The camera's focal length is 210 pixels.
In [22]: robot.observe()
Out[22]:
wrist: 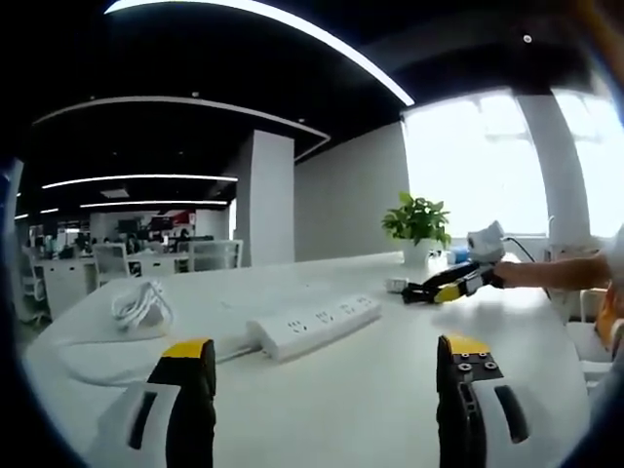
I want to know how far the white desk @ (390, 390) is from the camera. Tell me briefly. Maybe 0.15 m.
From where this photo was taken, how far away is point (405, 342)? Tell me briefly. Its depth is about 0.23 m.
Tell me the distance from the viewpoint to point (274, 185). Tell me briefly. Depth: 3.32 m.
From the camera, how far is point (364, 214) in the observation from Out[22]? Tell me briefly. Roughly 2.92 m from the viewpoint.
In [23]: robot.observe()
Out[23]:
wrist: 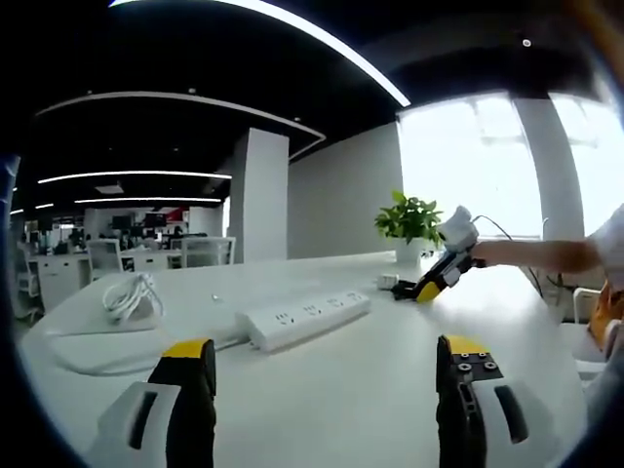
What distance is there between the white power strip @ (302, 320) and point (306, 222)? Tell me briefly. Somewhere around 3.51 m.
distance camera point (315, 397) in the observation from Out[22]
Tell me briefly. Its depth is about 0.15 m.
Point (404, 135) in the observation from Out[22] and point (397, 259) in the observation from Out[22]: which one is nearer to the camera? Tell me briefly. Looks like point (397, 259) in the observation from Out[22].
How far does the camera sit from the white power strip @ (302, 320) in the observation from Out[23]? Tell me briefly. About 0.25 m.
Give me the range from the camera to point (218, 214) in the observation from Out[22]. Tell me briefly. Somewhere near 4.99 m.
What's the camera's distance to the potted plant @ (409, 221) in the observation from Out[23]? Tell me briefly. Roughly 0.92 m from the viewpoint.
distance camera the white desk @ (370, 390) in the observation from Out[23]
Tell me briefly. Approximately 0.14 m.
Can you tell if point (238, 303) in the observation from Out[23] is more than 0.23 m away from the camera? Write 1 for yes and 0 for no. 1
